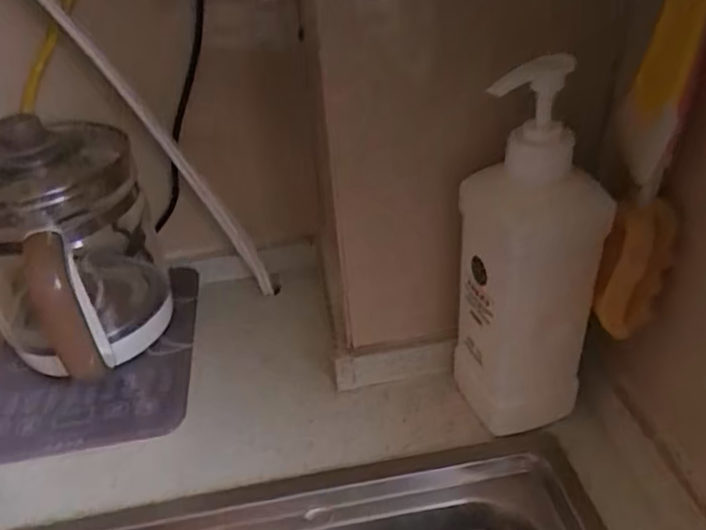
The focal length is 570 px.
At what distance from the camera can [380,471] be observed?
0.44 m

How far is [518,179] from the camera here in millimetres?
356

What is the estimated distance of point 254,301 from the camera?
642mm

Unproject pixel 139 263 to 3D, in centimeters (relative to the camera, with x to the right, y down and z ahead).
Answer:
(-22.3, -0.2, 59.9)

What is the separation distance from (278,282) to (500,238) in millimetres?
343

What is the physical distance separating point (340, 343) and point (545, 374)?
18.0 cm

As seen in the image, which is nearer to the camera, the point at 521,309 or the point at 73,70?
the point at 521,309

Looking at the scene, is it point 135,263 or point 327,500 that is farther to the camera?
point 135,263

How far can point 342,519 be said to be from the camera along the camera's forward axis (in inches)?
16.83

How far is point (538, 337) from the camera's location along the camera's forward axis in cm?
41.1

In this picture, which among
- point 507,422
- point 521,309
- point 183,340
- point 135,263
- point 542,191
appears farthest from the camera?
point 135,263

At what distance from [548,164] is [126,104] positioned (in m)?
0.35

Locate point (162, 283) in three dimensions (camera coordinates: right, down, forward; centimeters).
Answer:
(-19.2, 1.8, 57.7)

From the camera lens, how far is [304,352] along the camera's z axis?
0.56 m

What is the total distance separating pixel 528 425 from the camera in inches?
18.26

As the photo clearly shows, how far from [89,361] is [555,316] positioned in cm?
34.8

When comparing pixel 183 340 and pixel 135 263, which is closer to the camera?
pixel 183 340

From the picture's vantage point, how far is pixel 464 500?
0.43 meters

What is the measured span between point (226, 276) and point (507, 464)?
0.36 meters

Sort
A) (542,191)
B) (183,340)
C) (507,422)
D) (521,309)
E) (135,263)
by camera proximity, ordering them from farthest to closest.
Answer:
(135,263)
(183,340)
(507,422)
(521,309)
(542,191)

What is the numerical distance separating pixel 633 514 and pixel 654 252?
0.19m

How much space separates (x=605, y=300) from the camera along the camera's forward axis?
1.251 ft

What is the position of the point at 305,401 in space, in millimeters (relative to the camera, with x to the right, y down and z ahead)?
(-42, 121, 507)
